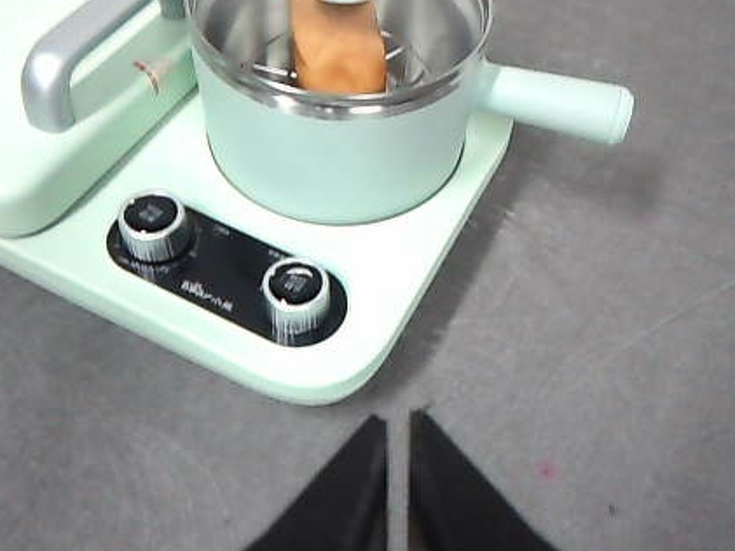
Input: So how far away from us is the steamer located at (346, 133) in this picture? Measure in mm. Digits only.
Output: 373
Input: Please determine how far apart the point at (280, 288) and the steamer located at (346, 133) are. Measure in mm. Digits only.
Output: 83
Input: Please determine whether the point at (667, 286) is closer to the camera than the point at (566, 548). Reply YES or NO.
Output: NO
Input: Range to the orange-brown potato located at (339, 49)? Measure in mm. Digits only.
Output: 403
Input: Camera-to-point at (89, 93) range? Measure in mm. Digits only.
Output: 429
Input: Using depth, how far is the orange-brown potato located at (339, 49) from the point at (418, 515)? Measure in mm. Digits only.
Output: 333
